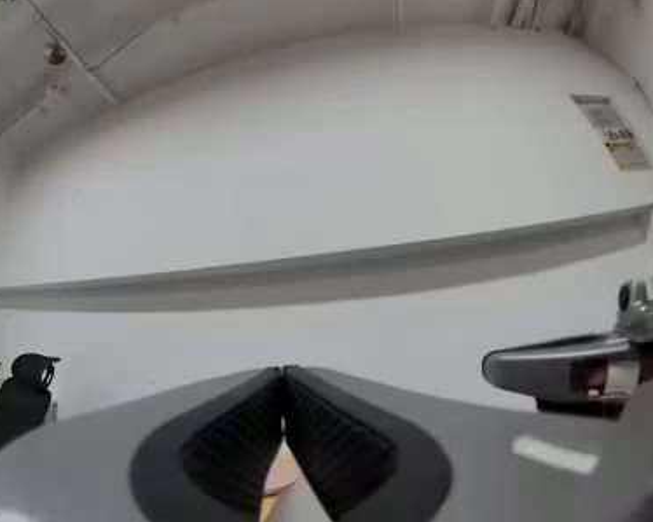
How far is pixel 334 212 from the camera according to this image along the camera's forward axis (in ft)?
3.371

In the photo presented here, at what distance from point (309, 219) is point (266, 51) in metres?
1.490

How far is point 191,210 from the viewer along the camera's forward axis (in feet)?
3.626

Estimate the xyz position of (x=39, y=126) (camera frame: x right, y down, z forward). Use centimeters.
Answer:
(-279.3, -133.2, 143.7)

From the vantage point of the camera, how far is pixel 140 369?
102.6 cm

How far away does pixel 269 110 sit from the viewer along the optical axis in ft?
4.205

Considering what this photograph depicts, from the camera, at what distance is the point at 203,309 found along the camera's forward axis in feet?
3.644

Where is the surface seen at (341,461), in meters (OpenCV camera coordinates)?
(0.007, 0.068, 0.079)

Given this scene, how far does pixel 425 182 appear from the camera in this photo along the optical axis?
1.041 meters

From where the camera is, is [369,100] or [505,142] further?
[369,100]

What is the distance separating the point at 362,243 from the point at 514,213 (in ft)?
2.062

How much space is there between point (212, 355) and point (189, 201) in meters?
0.732

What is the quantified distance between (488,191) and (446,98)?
57.9cm

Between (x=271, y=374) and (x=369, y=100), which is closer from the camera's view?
(x=271, y=374)

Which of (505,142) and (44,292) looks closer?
(505,142)

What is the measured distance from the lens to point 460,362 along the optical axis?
37.49 inches

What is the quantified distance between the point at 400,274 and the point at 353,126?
72.0cm

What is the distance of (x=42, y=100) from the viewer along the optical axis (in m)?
1.232

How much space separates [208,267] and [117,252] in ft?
1.910

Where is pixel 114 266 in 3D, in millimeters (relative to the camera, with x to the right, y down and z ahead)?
(-1049, 44, 1046)

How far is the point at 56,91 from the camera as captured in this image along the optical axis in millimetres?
1185
